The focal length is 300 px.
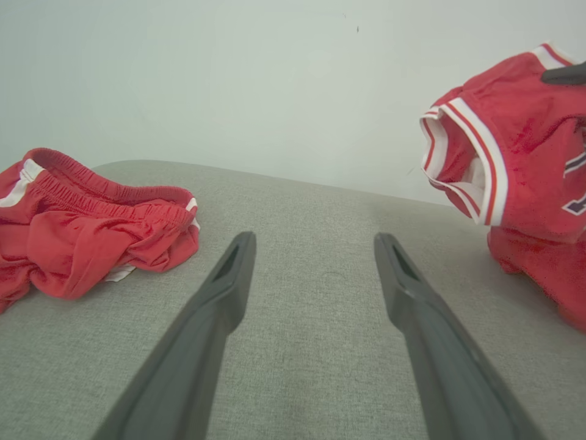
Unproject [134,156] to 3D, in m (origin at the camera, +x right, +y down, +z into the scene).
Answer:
(-0.358, -0.143, 0.683)

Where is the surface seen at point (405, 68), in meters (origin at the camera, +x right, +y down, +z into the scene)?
(0.219, -0.295, 0.575)

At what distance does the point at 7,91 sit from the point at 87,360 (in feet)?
2.43

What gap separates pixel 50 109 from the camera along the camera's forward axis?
0.64 metres

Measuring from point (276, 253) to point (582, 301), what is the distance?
0.29 metres

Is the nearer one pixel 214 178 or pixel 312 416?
pixel 312 416

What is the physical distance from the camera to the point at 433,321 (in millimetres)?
69

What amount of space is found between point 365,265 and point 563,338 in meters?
0.19

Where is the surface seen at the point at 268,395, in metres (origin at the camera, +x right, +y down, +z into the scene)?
(-0.016, 0.116, 0.188)

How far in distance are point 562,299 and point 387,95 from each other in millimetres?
477

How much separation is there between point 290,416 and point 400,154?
594 millimetres

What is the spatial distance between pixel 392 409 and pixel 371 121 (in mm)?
558

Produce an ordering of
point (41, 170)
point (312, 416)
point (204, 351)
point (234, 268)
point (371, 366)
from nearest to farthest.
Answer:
1. point (204, 351)
2. point (234, 268)
3. point (312, 416)
4. point (371, 366)
5. point (41, 170)

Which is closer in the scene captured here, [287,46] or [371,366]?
[371,366]

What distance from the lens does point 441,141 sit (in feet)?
0.88

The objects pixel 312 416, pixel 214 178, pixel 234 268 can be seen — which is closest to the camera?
pixel 234 268

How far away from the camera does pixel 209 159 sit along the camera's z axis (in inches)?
26.71

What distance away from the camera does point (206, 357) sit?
6.8cm

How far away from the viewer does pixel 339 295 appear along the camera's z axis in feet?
0.86

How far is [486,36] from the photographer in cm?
54.0

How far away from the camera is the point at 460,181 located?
0.27 metres

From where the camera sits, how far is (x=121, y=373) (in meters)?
0.19
